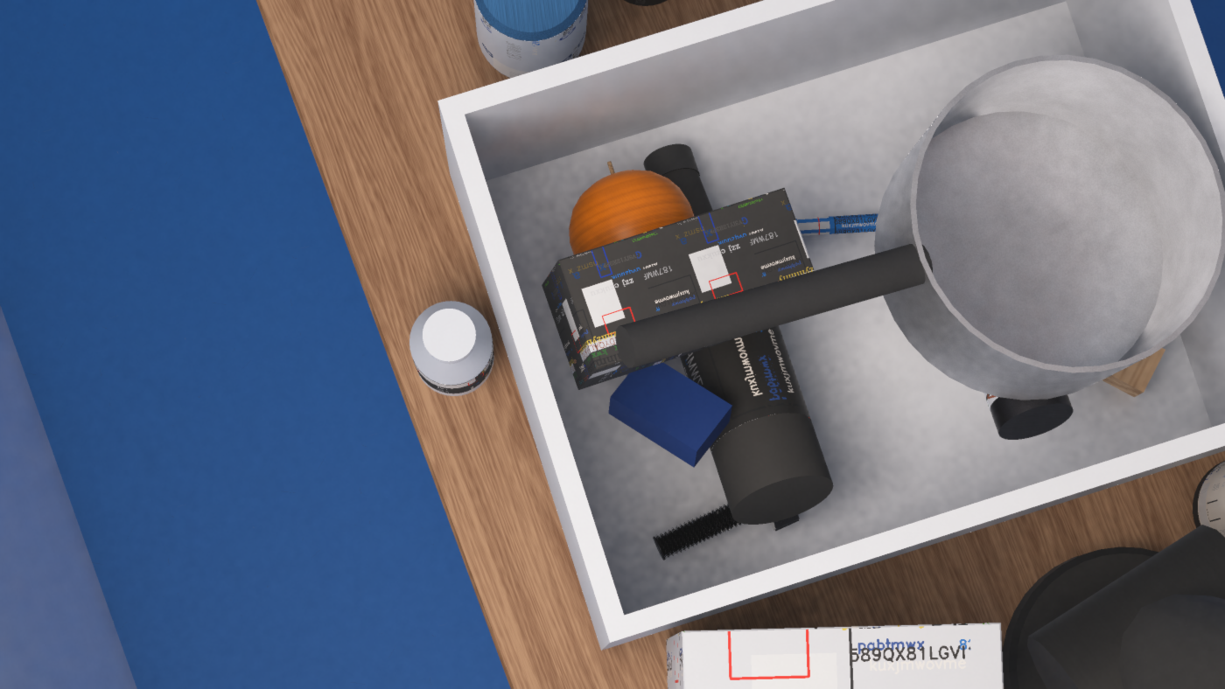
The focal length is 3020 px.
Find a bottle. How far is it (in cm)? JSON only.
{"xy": [451, 348], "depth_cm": 169.9}
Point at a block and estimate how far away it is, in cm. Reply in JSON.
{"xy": [670, 411], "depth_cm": 168.3}
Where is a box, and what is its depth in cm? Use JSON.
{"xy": [668, 276], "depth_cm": 163.0}
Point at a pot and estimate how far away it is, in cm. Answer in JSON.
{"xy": [1017, 238], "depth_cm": 165.7}
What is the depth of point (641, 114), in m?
1.764
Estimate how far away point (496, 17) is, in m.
1.706
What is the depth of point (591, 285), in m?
1.623
